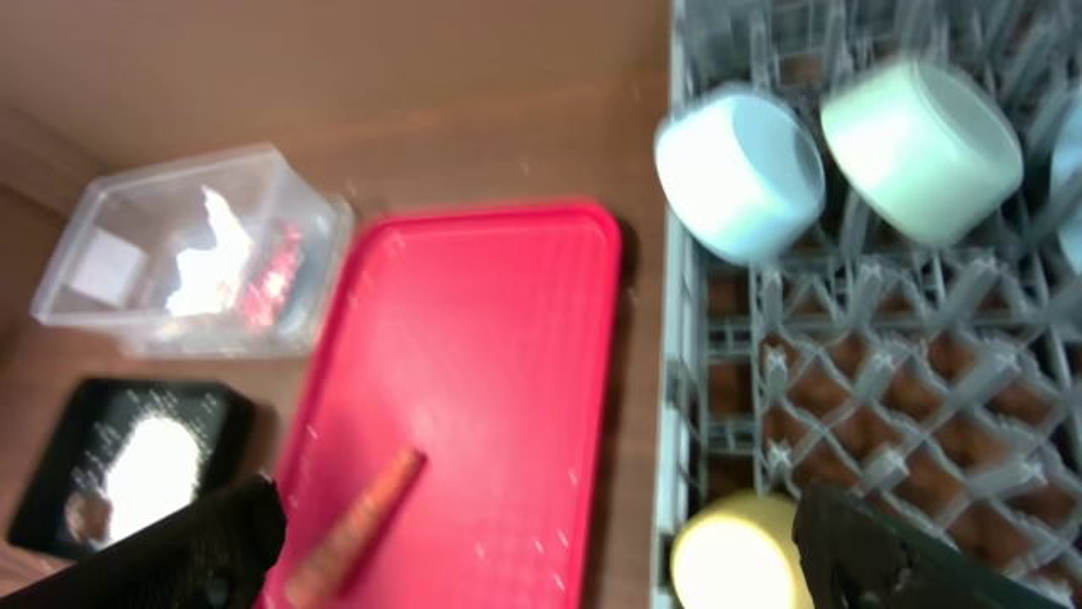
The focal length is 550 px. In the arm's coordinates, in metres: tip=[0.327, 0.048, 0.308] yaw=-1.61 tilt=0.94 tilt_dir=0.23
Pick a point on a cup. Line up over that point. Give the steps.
Cup: at (734, 550)
Going straight down, the gripper lands at: (679, 552)
Error right in the image: about 0.026 m
Error up in the image: about 0.000 m
Image right, in the arm's axes = (cos(yaw), sin(yaw)) = (cos(-1.61), sin(-1.61)) = (-0.039, -0.999)
Image up, in the arm's axes = (-sin(yaw), cos(yaw)) = (0.999, -0.039)
Move = error right * image right + error up * image up = 0.026 * (-0.039, -0.999) + 0.000 * (0.999, -0.039) = (-0.001, -0.026) m
Goal = tip + move = (0.327, 0.048) + (-0.001, -0.026) = (0.326, 0.022) m
Distance to move = sqrt((-0.001)^2 + (-0.026)^2) = 0.026 m
Lined up already (within 0.02 m)? 0.026 >= 0.02, so no
